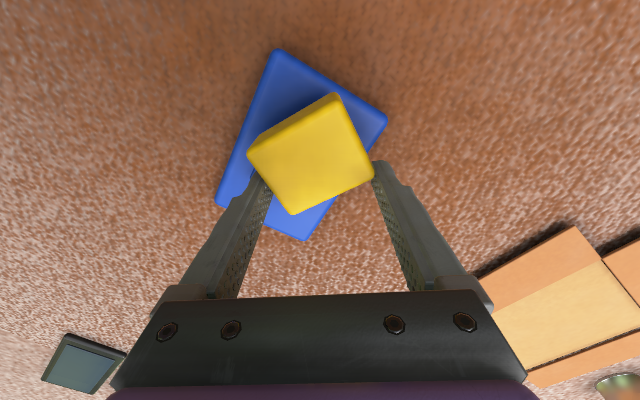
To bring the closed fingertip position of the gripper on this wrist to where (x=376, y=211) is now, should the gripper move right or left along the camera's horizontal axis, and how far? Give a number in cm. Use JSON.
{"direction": "right", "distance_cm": 4.9}

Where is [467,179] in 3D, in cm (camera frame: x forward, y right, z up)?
(20.3, 12.2, 1.7)

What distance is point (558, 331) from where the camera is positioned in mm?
298

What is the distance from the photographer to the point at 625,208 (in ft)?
0.71

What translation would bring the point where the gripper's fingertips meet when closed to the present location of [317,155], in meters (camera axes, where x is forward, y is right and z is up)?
(-0.033, -0.003, 0.008)

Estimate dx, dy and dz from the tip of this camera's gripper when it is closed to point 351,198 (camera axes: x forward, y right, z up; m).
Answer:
(0.046, 0.026, -0.015)

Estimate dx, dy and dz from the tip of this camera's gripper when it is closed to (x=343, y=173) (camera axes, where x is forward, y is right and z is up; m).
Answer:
(-0.028, 0.012, -0.002)

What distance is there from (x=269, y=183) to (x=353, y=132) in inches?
2.20

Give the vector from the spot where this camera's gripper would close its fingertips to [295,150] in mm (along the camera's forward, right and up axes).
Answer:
(-34, -15, 10)

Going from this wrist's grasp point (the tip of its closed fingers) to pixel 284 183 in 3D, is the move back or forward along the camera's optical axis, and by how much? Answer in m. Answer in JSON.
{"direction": "back", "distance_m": 0.024}

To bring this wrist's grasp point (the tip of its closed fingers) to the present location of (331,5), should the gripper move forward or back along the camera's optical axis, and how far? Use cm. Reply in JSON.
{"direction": "back", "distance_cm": 2.2}

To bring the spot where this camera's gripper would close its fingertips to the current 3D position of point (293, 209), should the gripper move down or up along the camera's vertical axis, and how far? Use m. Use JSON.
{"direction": "down", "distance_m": 0.023}

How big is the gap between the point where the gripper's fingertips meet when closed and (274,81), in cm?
6.7

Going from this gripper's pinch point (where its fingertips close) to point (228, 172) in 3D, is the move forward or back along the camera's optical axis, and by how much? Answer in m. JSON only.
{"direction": "forward", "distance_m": 0.022}

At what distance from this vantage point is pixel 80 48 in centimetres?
15.8

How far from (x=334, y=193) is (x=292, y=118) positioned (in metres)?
0.05

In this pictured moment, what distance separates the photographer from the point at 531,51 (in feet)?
0.51

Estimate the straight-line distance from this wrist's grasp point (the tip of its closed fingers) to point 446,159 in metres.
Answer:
0.10

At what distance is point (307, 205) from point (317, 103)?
6.0 cm

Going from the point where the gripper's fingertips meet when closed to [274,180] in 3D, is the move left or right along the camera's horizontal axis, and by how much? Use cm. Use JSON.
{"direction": "left", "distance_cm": 2.8}
